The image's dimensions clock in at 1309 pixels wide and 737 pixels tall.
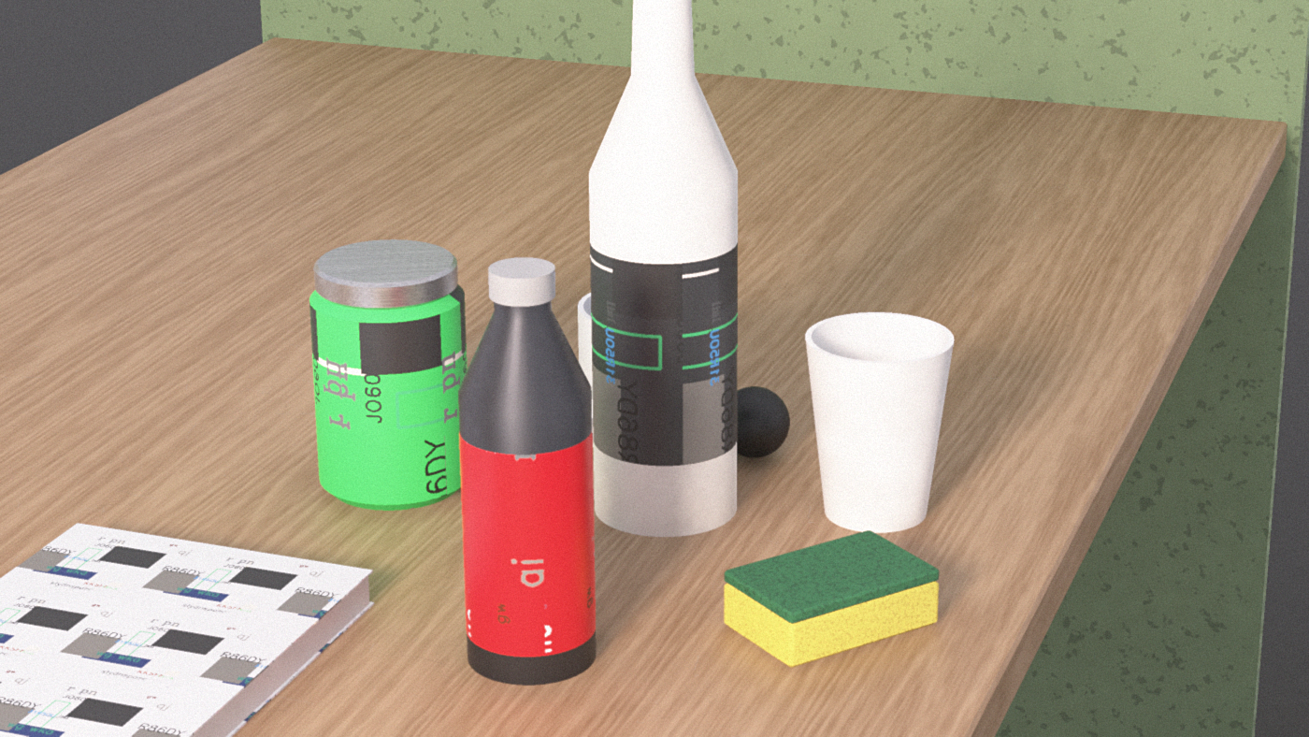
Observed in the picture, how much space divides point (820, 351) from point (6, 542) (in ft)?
1.43

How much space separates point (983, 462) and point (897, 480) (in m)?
0.12

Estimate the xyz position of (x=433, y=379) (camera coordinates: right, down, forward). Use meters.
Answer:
(-0.116, 0.006, 1.434)

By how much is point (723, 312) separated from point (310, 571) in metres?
0.25

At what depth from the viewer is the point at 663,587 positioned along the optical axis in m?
1.36

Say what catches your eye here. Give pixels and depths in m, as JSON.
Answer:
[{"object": "cup", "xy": [877, 415], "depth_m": 1.394}, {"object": "ball", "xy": [760, 422], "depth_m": 1.498}]

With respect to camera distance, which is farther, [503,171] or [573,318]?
[503,171]

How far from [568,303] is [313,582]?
1.543ft

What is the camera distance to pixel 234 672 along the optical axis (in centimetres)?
124.2

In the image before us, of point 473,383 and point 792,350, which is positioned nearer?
point 473,383

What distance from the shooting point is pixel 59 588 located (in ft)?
4.35

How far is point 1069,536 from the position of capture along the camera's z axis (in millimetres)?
1420

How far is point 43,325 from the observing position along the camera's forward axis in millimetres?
1734

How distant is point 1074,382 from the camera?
1627 millimetres

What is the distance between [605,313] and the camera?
4.575 feet

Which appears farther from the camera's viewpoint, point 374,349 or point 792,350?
point 792,350

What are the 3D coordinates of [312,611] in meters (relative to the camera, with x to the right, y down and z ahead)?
(-0.163, 0.116, 1.301)

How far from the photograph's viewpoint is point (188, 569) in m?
1.35
